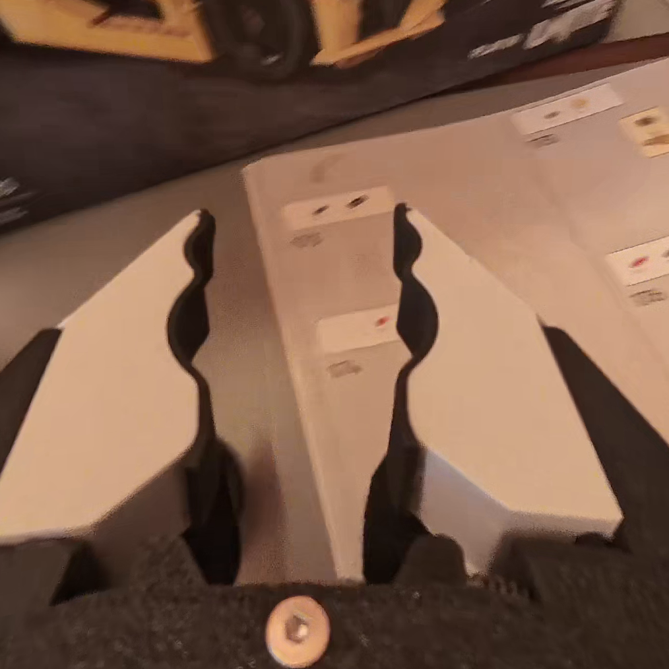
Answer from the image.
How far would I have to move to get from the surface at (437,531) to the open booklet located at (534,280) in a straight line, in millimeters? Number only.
180
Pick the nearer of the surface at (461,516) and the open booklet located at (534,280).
surface at (461,516)
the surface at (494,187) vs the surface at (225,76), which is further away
surface at (494,187)
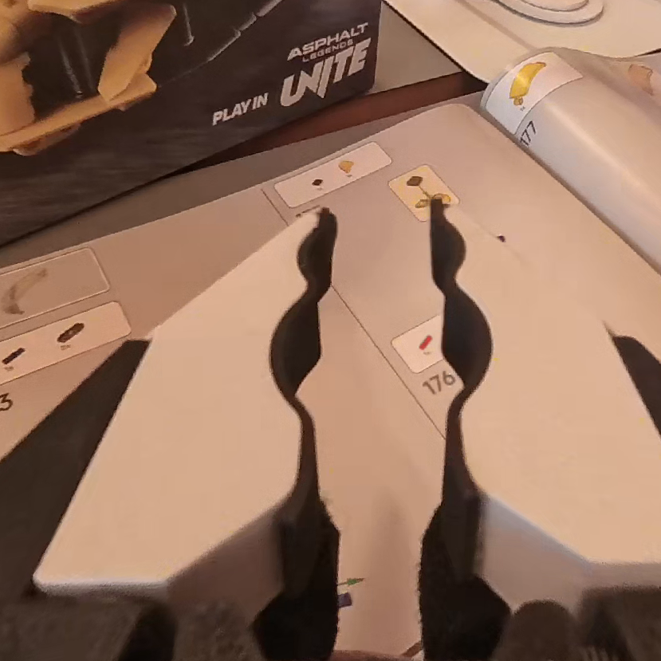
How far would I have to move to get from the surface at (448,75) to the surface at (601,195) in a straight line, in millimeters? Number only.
132
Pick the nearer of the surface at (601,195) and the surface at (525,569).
surface at (525,569)
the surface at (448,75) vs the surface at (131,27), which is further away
surface at (448,75)
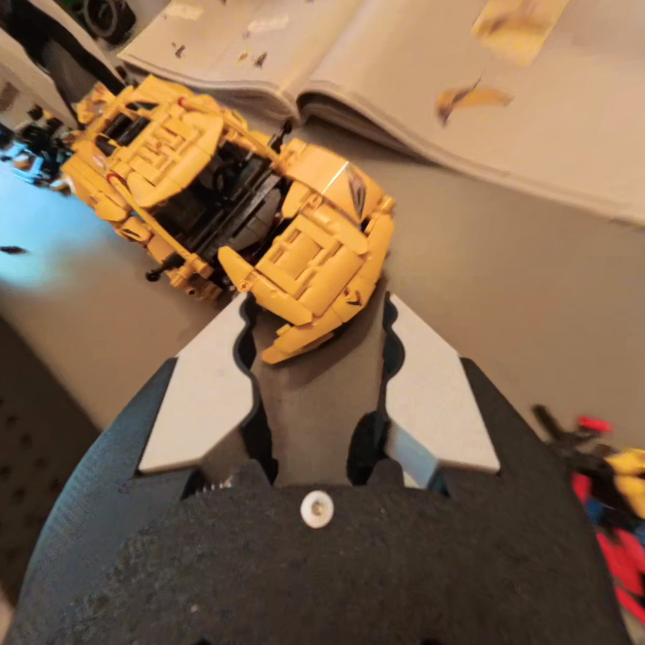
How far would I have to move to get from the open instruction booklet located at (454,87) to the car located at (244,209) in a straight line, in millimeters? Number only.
176
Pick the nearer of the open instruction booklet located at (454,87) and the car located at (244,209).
car
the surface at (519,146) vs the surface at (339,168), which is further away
surface at (519,146)
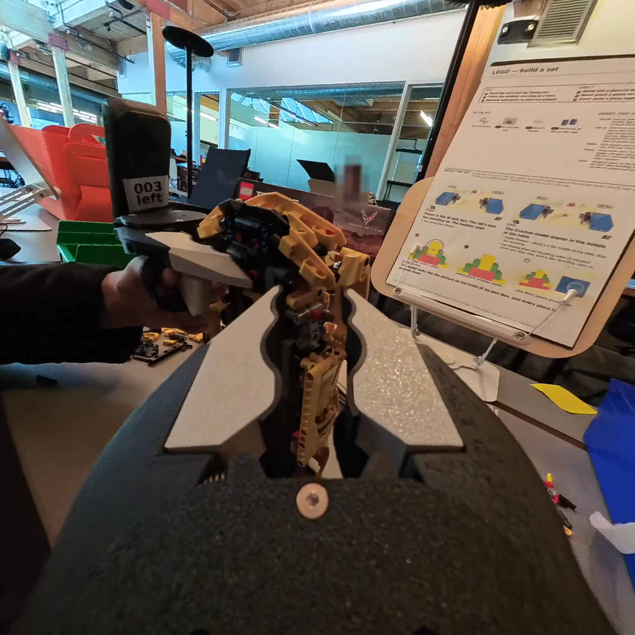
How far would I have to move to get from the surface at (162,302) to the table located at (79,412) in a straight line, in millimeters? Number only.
192
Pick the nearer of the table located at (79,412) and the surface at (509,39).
table located at (79,412)
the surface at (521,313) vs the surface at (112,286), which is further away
surface at (521,313)
